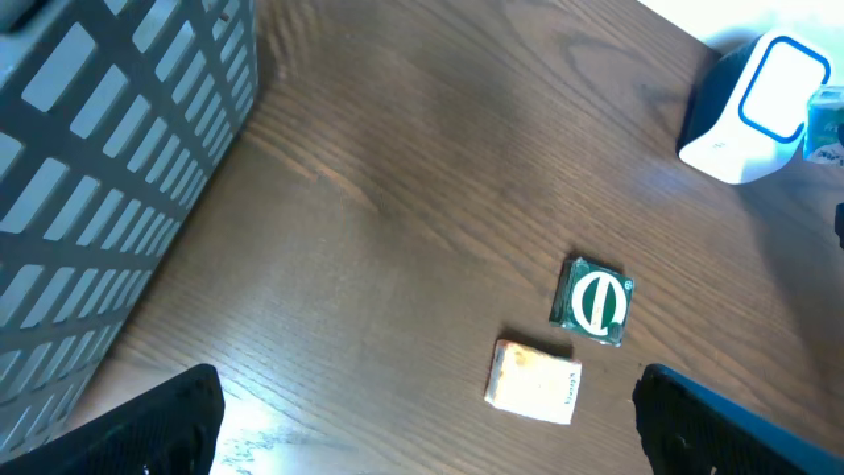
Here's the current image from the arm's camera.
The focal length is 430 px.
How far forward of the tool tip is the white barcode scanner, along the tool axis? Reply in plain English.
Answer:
Along where the gripper points, the separation between its tips and the white barcode scanner is 334 mm.
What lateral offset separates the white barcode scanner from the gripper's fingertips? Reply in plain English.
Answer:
Relative to the jaws, the side-to-side position of the white barcode scanner is 300 mm right.
